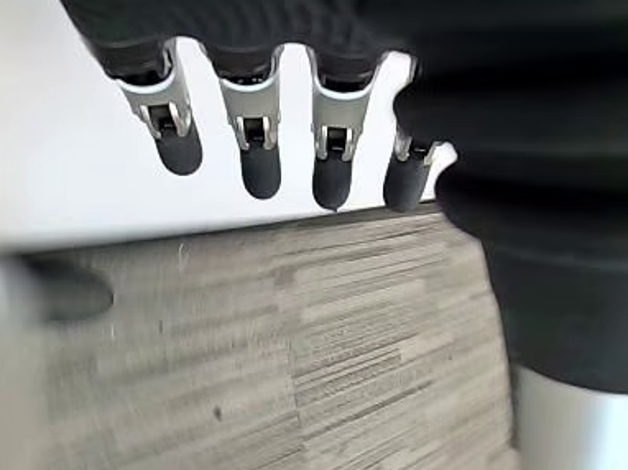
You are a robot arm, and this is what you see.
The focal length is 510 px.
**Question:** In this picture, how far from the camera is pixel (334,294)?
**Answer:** About 84.7 centimetres.

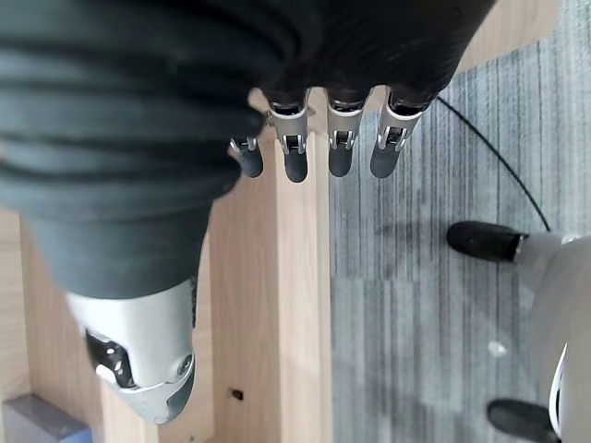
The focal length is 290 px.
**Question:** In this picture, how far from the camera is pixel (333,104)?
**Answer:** About 12.2 centimetres.

